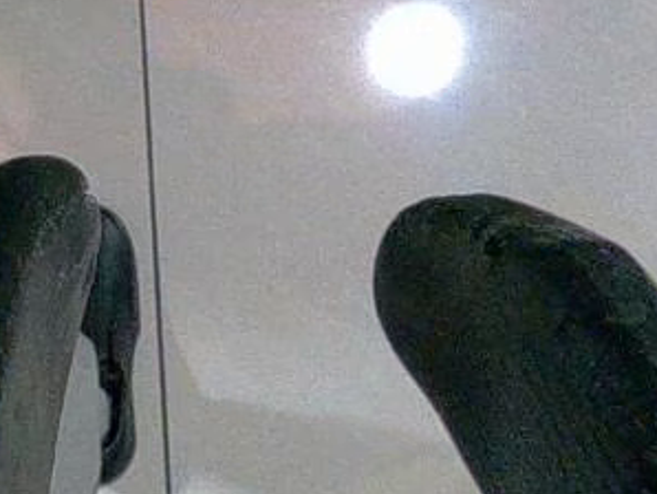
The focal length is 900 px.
What's the depth to point (199, 270)?
Answer: About 643 mm
Say whether point (444, 144) is located less than 1300 mm from the camera that shot this. True or false?
Answer: True
What distance is point (457, 34) from the camera at?
Answer: About 672 mm
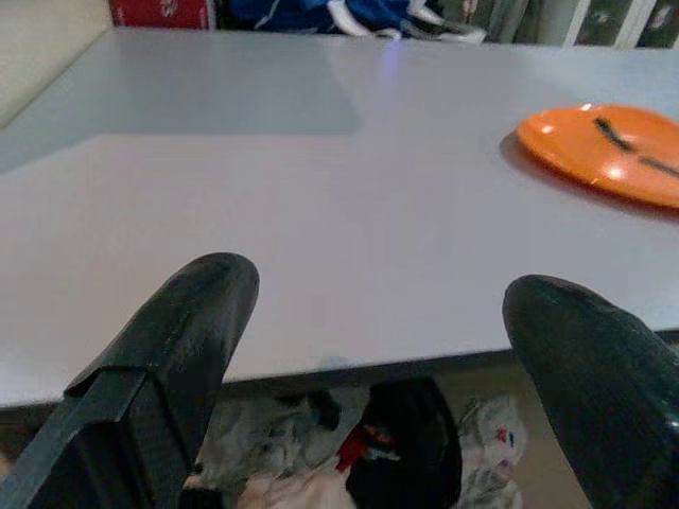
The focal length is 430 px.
What's the depth to point (12, 314)?
Answer: About 211 mm
Say whether point (158, 192) is located less than 200 mm from the camera that shot this. True or false?
Answer: False
What distance is point (375, 294) from the camera at?
Answer: About 244 mm
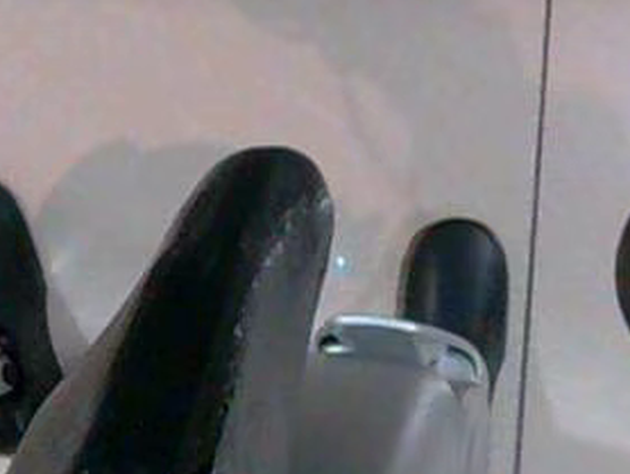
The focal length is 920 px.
What's the depth to point (506, 144)?
Answer: About 616 mm
Say whether point (372, 3) is located less than 400 mm from the camera that shot this. True or false?
Answer: False
What distance is point (506, 107) from the camera at?
Answer: About 613 mm
